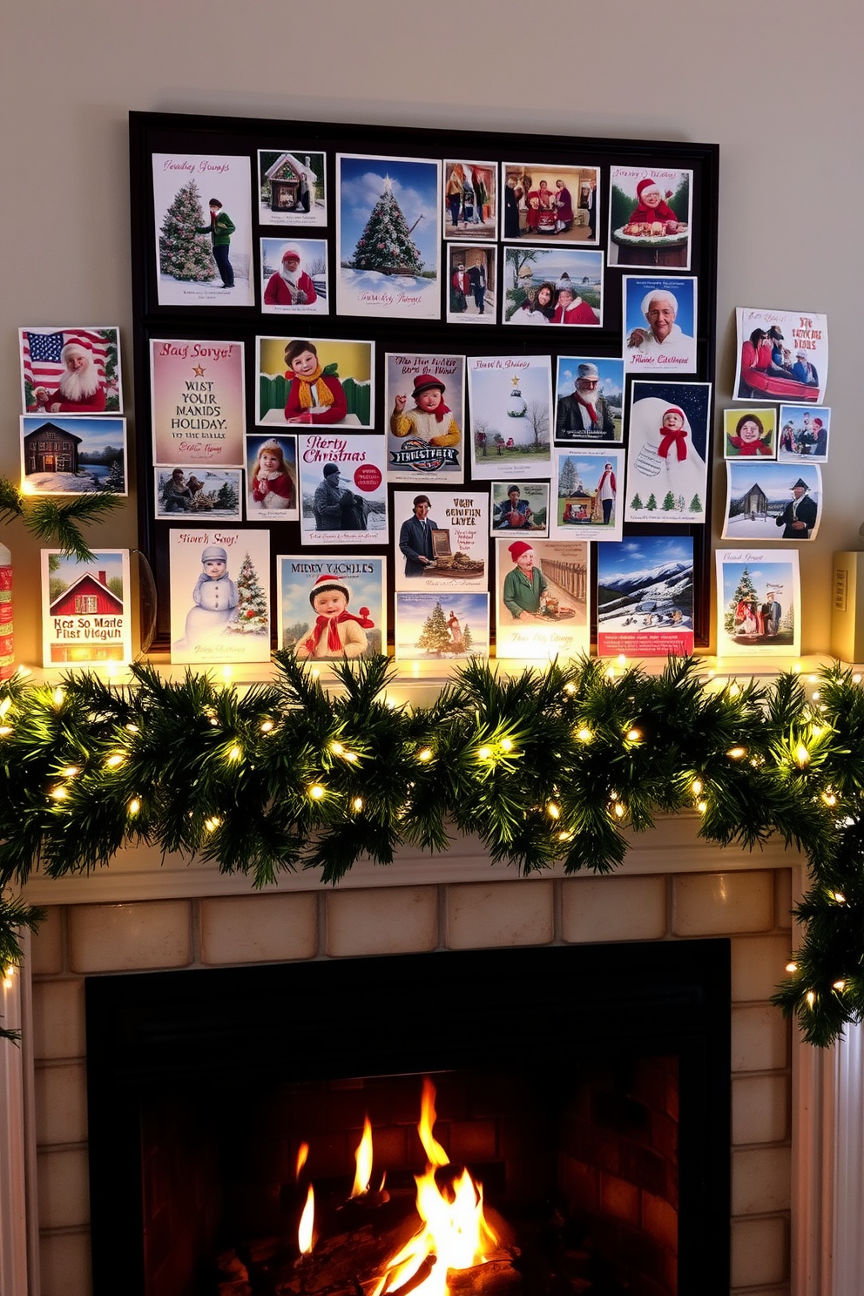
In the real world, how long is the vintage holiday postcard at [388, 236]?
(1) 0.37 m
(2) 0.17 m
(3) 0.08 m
2
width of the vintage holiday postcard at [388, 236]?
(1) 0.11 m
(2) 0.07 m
1
